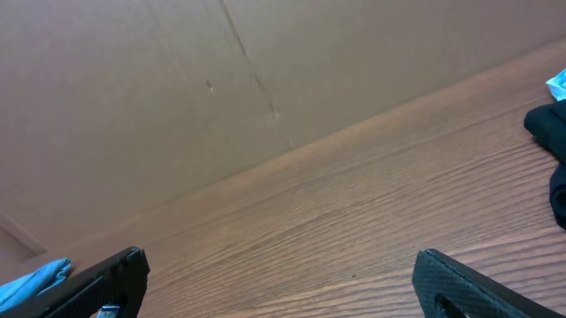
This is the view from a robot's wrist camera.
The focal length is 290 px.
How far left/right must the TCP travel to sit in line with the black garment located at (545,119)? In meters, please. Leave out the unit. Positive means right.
+0.295
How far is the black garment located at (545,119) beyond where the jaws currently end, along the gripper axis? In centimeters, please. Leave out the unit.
23.8
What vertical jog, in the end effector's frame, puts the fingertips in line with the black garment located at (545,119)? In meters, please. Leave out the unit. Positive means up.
-0.022
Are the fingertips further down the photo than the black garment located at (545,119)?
yes
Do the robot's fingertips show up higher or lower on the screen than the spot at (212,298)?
higher
